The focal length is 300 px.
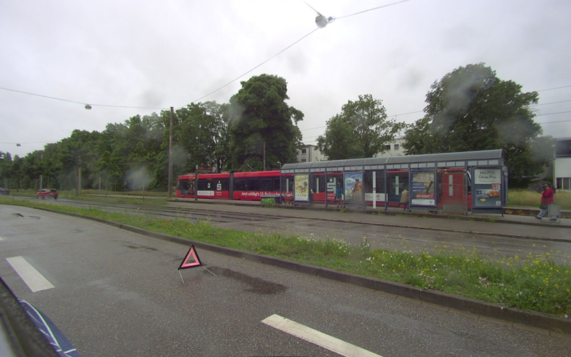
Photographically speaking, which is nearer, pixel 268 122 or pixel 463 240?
pixel 463 240

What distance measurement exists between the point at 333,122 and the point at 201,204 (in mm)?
30968

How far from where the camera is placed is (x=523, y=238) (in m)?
9.99

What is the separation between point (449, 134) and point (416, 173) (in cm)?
3464

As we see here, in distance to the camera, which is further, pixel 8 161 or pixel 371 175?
pixel 8 161

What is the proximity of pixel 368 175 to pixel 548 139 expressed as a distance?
34039 mm

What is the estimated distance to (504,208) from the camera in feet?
44.9

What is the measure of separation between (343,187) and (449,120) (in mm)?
32003

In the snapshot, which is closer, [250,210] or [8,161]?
[250,210]

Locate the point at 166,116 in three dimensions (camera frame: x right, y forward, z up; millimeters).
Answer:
(-26047, 67264, 13522)

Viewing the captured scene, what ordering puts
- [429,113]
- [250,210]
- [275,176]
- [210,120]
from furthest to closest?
[210,120], [429,113], [275,176], [250,210]

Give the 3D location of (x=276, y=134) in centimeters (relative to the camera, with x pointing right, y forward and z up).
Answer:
(-73, 4577, 639)

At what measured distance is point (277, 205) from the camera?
21.9 metres

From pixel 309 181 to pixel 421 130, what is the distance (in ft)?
153

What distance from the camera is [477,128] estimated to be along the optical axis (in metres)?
40.3

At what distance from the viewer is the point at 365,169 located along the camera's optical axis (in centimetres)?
1742

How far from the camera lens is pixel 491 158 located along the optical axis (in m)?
13.5

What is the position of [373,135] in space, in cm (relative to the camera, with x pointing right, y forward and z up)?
(1934, 6242, 852)

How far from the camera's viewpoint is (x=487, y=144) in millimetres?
39109

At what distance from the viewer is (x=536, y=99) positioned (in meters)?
45.9

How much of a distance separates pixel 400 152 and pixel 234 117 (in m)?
44.5

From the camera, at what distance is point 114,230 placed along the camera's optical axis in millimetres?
9944

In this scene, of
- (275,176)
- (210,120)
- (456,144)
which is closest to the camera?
(275,176)
